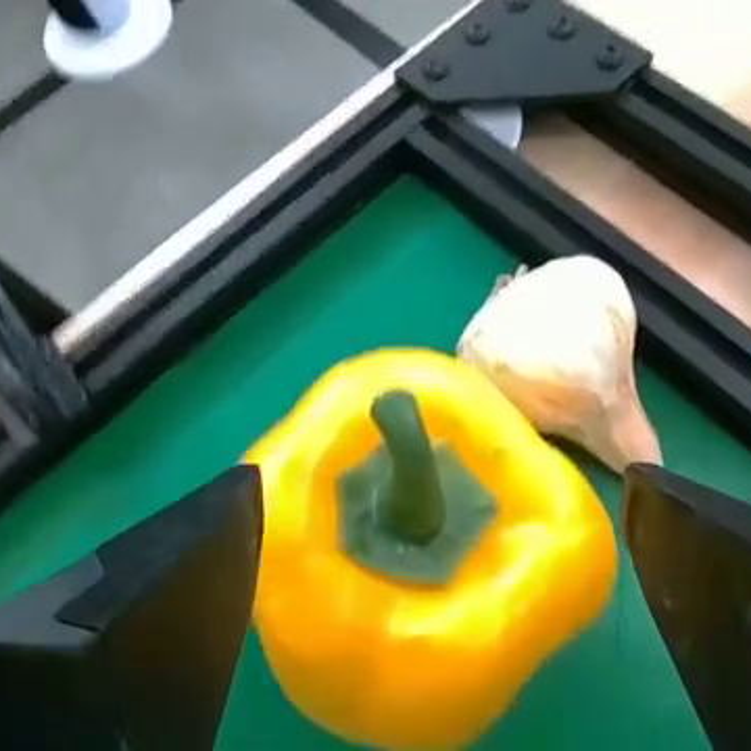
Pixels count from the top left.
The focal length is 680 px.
For the fingers to point right at the yellow pepper at (434, 547), the wrist-cam view says move down.
To line the gripper up with the yellow pepper at (434, 547), it needs to move 3 millimeters left.
Along where the gripper points, the separation between its tips and the yellow pepper at (434, 547) is 6 millimeters.
